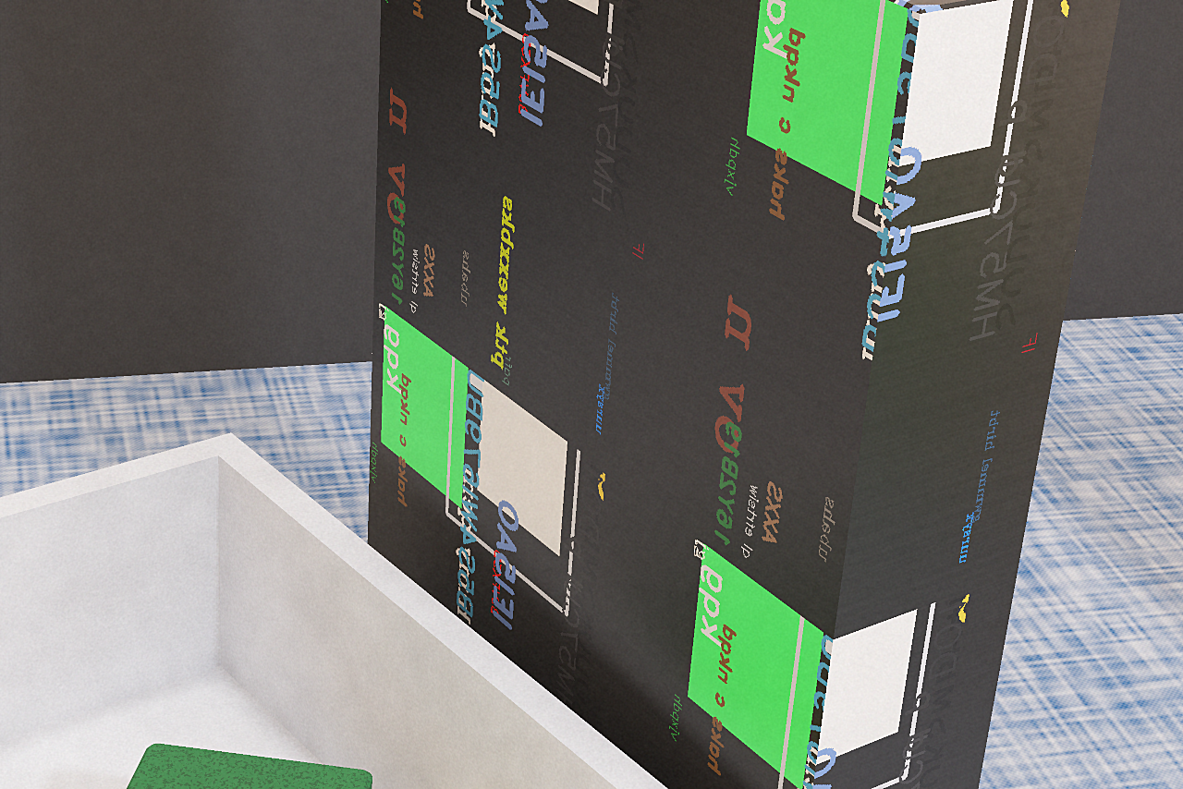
Input: Assess if pixel x=188, y=375 is at a larger distance from the camera than pixel x=302, y=542. Yes or no?
Output: yes
Input: what is distance of pixel x=176, y=619 to the camera
In mm, please. Number only.
Output: 660
Input: Need depth of pixel x=121, y=295 from the camera. In mm, please. Number only.
Output: 829
Input: How far is pixel x=976, y=284 from me, looking through this camera, in mm? Number only.
Output: 452
